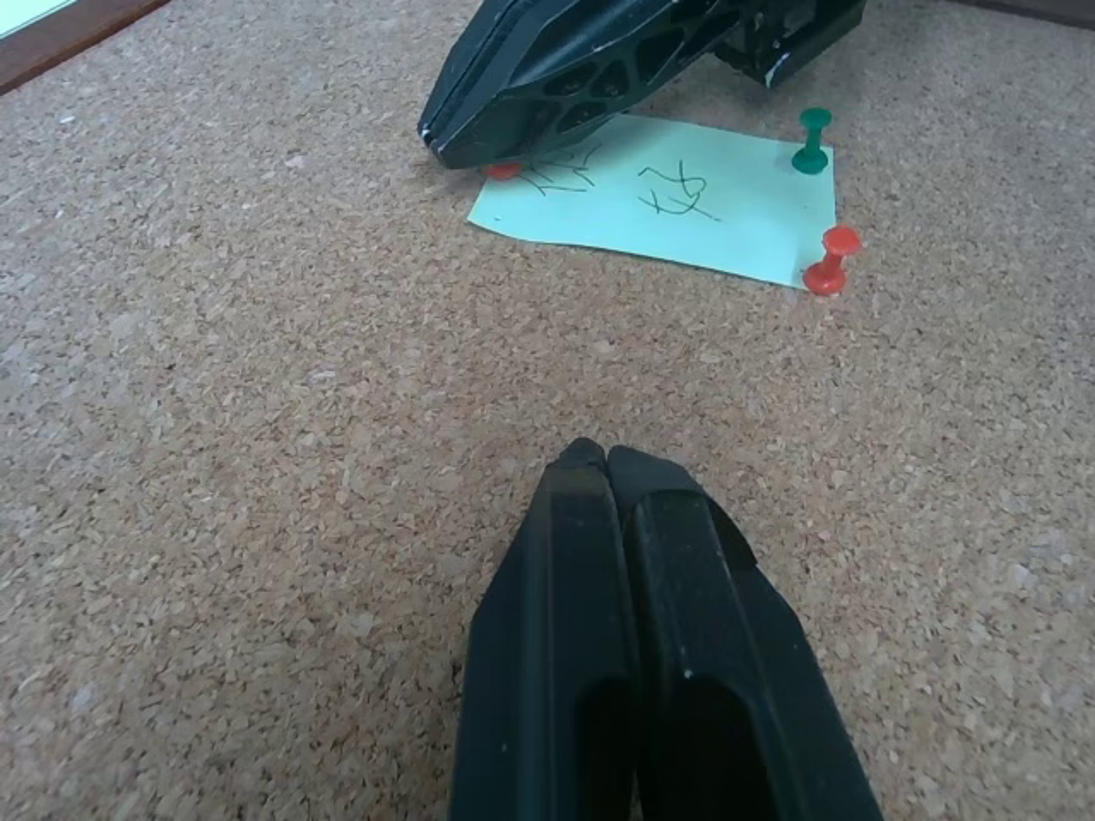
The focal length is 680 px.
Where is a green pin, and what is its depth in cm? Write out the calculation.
Pixel: (811, 141)
Edges: (808, 174), (816, 107)
Size in pixels = √((816 - 808)² + (174 - 107)²) = 67 px
Actual size ≈ 1.4 cm
Distance from the camera = focal length · actual size / size in pixels = 680 · 1.4 / 67 = 14.2 cm
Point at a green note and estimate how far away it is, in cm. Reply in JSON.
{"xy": [685, 199], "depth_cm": 14.8}
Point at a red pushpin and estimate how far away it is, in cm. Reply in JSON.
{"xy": [502, 170], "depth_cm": 15.0}
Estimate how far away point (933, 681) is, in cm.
9.2
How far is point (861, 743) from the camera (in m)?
0.087
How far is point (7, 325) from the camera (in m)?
0.121
